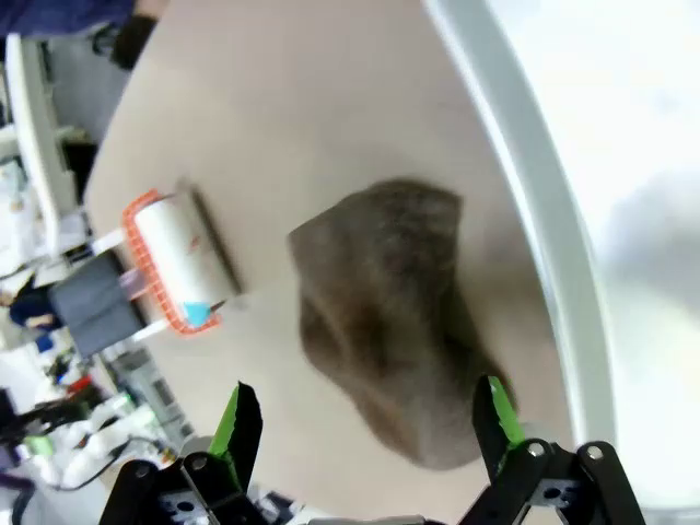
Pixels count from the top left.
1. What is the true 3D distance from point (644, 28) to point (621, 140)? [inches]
roughly 1.9 in
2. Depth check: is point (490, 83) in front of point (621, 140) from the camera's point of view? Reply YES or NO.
NO.
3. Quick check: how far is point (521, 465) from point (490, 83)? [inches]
They're about 5.7 in apart.
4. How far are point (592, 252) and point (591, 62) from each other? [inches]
Roughly 3.2 in.
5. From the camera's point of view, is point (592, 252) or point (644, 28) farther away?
I'd go with point (592, 252).
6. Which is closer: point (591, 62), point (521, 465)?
It looks like point (521, 465) is nearer.
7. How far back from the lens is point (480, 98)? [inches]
The camera is 6.1 in from point (480, 98).
